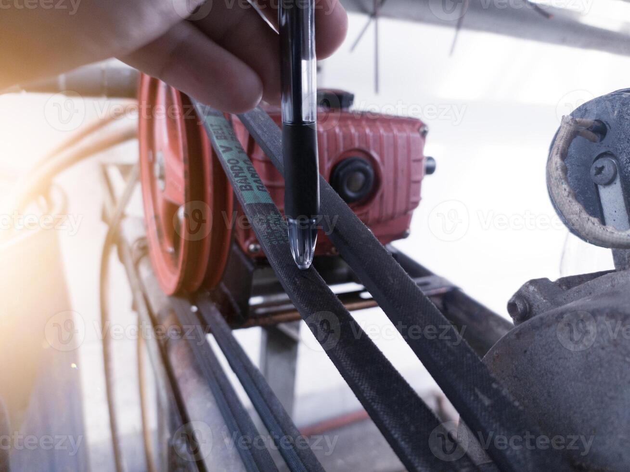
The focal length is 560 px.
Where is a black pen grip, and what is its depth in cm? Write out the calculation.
Pixel: (301, 170)
Endpoints: (299, 124), (302, 216)
Apparent size = sqrt((302 - 299)^2 + (216 - 124)^2) = 92 px
True size ≈ 3.6 cm
Depth = focal length * true size / apparent size = 560 * 3.6 / 92 = 21.9 cm
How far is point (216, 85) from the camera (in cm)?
28.0
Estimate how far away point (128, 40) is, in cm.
23.0
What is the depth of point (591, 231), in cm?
20.7
